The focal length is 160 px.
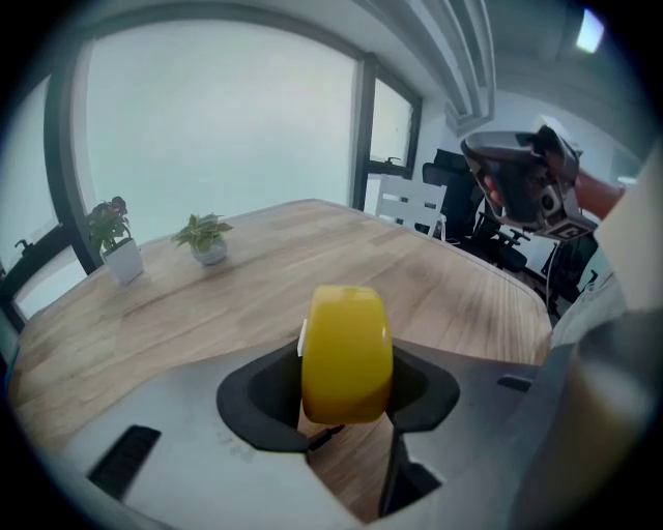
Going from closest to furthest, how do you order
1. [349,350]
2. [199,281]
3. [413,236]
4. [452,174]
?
1. [349,350]
2. [199,281]
3. [413,236]
4. [452,174]

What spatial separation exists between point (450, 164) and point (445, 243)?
124.6 centimetres

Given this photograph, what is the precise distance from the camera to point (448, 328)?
141 mm

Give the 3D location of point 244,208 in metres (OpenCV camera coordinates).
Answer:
(-0.482, -0.298, 0.745)

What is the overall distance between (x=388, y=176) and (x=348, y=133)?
1.644 feet

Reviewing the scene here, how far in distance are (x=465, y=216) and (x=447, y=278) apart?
1481 millimetres

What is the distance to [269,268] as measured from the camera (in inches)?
8.60

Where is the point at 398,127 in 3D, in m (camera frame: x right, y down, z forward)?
(0.604, -1.297, 1.140)

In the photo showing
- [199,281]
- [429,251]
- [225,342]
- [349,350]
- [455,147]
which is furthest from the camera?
[455,147]

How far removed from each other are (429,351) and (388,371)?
22mm

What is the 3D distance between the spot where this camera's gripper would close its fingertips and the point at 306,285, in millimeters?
99

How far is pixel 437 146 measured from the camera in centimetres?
122.5

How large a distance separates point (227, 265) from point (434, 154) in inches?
78.82

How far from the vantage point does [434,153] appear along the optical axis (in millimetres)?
1281

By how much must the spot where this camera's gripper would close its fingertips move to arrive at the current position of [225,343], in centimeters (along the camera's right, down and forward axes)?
(-11.1, 2.2, 1.0)

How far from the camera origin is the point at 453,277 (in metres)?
0.217

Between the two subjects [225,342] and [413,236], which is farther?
[413,236]

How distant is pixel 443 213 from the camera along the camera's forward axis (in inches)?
43.96

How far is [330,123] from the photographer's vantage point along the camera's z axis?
0.798 m

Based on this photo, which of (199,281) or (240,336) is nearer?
(240,336)

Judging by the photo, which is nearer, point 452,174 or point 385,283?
point 385,283

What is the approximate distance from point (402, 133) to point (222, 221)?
1752 mm

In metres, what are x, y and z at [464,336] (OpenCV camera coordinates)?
(0.141, 0.080, 0.131)

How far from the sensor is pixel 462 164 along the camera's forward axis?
95.8 cm

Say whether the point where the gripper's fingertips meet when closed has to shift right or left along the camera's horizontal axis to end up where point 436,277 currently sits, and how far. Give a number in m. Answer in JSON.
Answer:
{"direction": "right", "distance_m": 0.150}

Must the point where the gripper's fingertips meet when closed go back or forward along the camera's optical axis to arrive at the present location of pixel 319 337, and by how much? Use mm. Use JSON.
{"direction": "back", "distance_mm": 44}

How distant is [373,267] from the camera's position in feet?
0.761
